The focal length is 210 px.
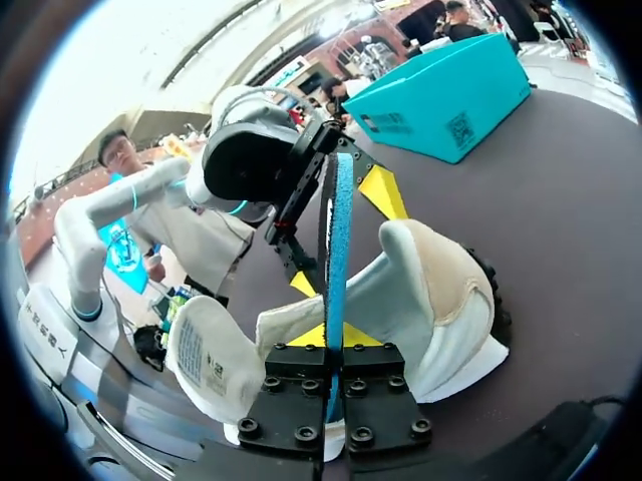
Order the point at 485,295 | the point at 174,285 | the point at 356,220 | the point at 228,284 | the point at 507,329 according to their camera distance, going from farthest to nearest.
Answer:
the point at 174,285
the point at 228,284
the point at 356,220
the point at 507,329
the point at 485,295

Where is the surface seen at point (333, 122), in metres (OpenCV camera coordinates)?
(-0.002, -0.099, 0.148)

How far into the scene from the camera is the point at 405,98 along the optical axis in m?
0.222

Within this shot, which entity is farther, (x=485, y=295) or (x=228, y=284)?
(x=228, y=284)

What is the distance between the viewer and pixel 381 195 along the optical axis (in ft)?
0.404

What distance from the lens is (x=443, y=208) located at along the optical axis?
0.229m

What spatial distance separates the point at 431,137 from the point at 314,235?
11.28 inches

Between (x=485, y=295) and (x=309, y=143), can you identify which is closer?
(x=485, y=295)

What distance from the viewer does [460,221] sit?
20.1 centimetres

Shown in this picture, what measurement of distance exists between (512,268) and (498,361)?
8.0 centimetres

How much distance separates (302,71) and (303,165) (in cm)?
762.8

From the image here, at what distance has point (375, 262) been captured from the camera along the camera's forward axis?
12.6 cm

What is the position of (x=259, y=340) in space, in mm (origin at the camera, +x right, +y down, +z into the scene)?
(-53, 65, 130)

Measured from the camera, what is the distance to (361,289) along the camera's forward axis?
0.134 meters

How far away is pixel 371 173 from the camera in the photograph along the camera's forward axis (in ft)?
0.418

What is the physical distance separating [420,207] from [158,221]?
98.7 cm

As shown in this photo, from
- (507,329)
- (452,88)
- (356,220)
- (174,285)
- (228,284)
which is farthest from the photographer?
(174,285)

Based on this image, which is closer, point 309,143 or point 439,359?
point 439,359

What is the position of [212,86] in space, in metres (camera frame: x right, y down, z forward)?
(-3.831, -4.966, 4.269)

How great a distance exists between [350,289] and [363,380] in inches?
2.81

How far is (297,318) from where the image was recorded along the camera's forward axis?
0.132 meters

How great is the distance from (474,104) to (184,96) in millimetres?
7164

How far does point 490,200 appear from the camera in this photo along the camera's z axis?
7.23 inches
